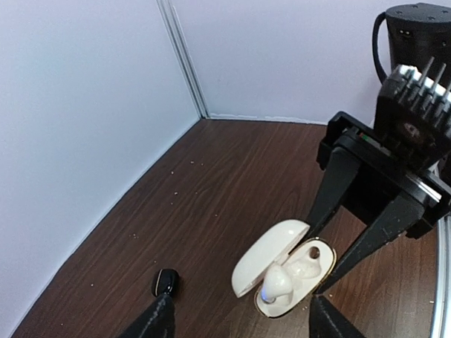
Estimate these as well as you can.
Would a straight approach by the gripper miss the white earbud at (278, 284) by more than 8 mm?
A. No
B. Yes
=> B
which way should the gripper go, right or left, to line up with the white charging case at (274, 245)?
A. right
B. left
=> A
